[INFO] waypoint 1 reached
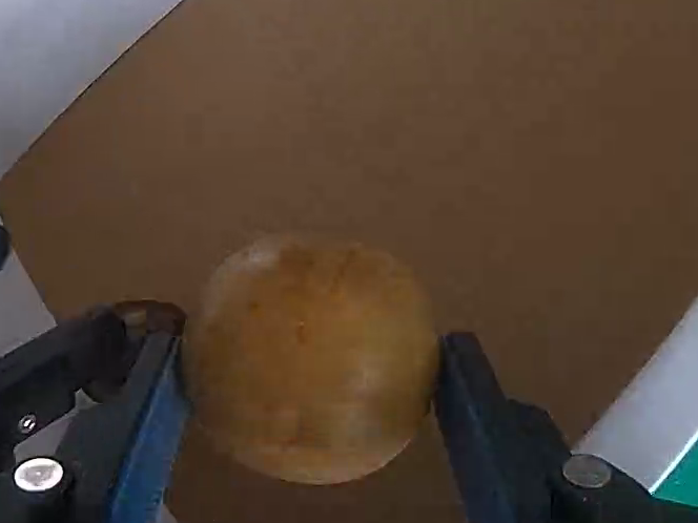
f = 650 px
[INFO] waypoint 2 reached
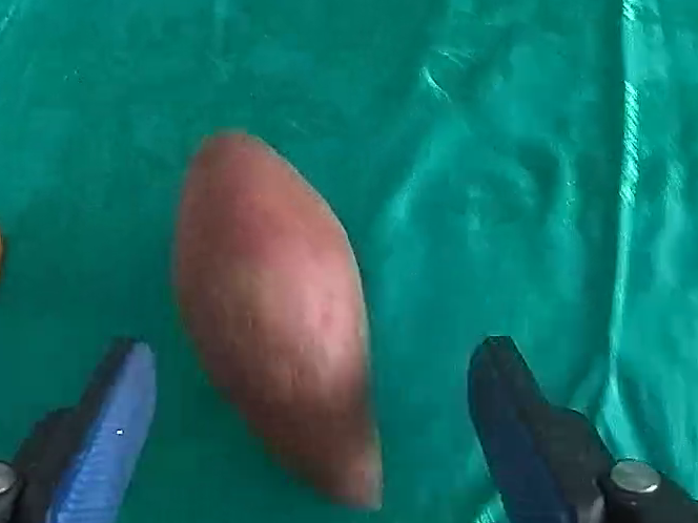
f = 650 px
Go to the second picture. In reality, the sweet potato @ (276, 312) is 3.4 cm wide.
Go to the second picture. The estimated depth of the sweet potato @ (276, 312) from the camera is 11.4 cm.
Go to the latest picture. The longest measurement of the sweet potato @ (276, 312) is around 7.2 cm.
